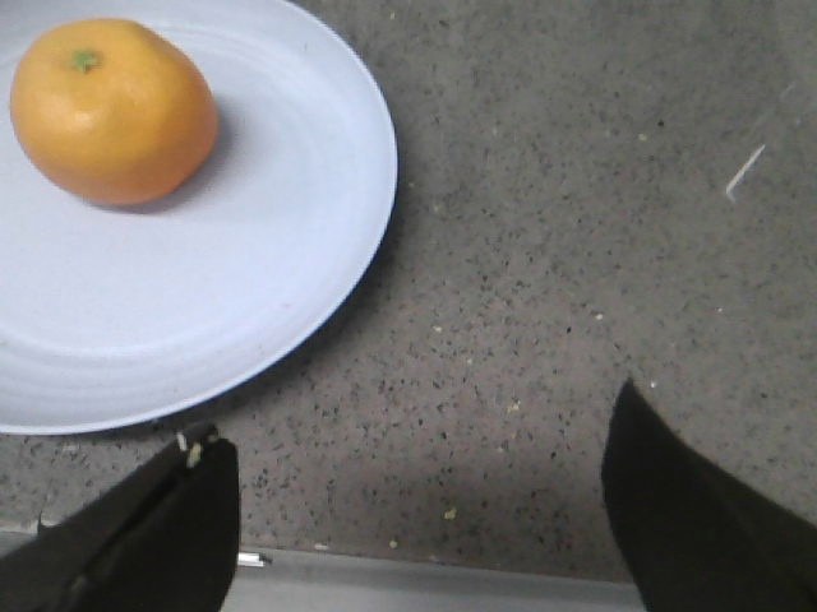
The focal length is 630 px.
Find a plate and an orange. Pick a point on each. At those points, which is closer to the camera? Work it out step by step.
Plate: at (141, 311), depth ≈ 25.0 cm
Orange: at (115, 117), depth ≈ 22.6 cm
Compare the depths: 22.6 < 25.0
Closer to the camera: orange
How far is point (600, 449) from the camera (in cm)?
23.9
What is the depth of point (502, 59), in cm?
33.0
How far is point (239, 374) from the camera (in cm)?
21.3
